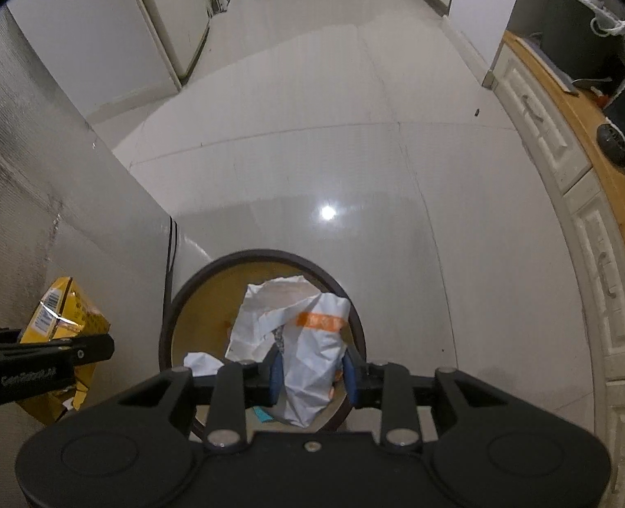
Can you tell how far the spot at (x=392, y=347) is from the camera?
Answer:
The camera is 57.3 cm from the spot at (x=392, y=347).
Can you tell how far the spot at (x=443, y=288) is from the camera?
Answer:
The camera is 60.8 cm from the spot at (x=443, y=288).
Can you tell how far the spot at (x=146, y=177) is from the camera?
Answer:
The camera is 77.4 cm from the spot at (x=146, y=177).
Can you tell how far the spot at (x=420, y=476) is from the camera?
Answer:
The camera is 4.2 cm from the spot at (x=420, y=476).
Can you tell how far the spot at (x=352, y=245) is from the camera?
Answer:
The camera is 65.5 cm from the spot at (x=352, y=245).
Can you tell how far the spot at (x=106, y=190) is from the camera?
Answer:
The camera is 41.8 cm from the spot at (x=106, y=190).
